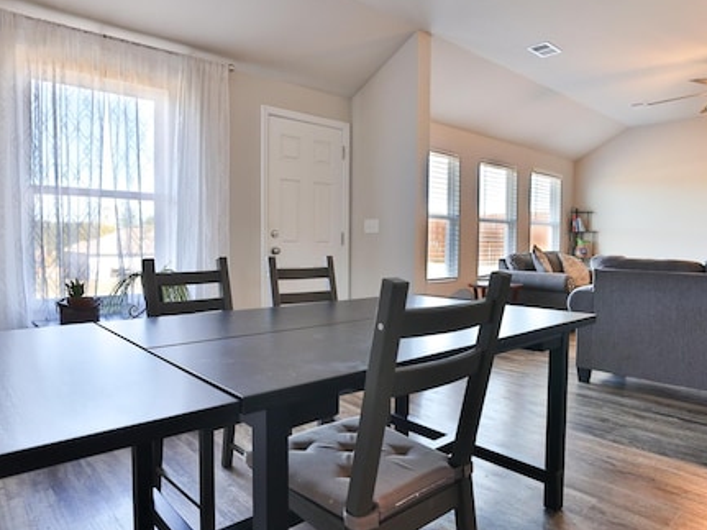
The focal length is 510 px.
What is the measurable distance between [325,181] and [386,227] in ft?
2.27

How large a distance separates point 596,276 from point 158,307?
2.93 meters

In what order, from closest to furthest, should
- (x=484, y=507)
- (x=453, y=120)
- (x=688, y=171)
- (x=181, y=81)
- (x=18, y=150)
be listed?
(x=484, y=507) < (x=18, y=150) < (x=181, y=81) < (x=453, y=120) < (x=688, y=171)

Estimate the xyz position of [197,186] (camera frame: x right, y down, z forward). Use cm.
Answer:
(-112, -56, 362)

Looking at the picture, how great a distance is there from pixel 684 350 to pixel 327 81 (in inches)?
130

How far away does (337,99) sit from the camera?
456cm

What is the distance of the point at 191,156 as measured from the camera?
3598 millimetres

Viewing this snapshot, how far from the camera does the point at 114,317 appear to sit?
321 centimetres

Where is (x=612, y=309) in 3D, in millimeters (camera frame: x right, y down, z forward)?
(1753, 303, 3481)

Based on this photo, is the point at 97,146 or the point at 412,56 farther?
the point at 412,56

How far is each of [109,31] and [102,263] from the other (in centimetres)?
148

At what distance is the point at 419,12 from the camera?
383 cm

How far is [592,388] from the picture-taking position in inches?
142

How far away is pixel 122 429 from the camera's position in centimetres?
78

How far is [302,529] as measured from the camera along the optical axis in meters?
1.81

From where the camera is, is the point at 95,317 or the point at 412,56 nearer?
the point at 95,317

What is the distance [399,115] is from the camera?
420 cm

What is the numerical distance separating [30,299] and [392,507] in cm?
271

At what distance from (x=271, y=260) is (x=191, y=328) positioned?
0.73m

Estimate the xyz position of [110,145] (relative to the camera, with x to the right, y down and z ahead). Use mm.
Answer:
(-1578, -775, 3260)

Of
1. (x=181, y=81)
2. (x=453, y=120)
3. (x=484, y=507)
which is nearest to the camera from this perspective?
(x=484, y=507)

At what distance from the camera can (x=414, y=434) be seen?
2473 millimetres

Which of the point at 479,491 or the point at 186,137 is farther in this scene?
the point at 186,137
